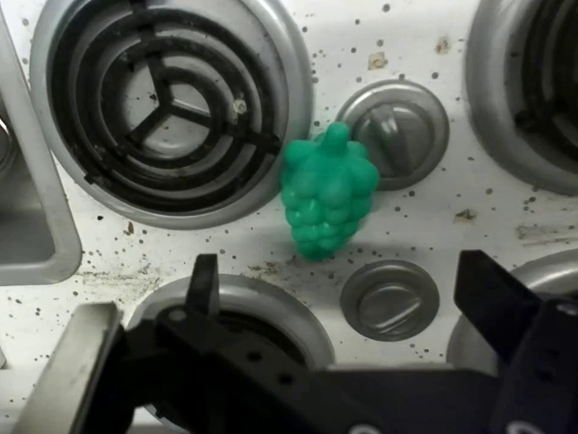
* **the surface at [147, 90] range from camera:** 210 millimeters.
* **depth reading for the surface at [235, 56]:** 197 millimeters.
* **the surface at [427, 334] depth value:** 260 millimeters.
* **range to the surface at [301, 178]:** 193 millimeters.
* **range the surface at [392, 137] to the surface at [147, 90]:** 118 millimeters.
